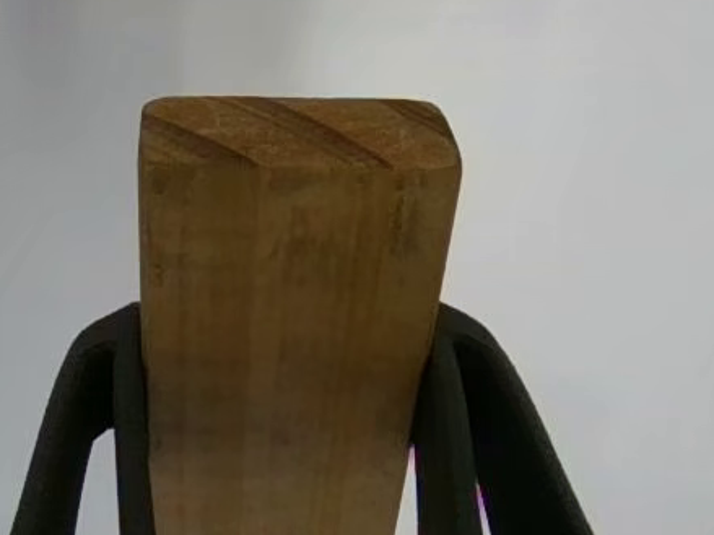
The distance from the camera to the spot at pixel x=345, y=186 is twelve centimetres.
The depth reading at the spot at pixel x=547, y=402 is thirty-three centimetres.
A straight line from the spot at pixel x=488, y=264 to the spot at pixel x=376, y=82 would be six centimetres long.
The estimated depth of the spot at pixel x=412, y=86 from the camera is twenty-eight centimetres.
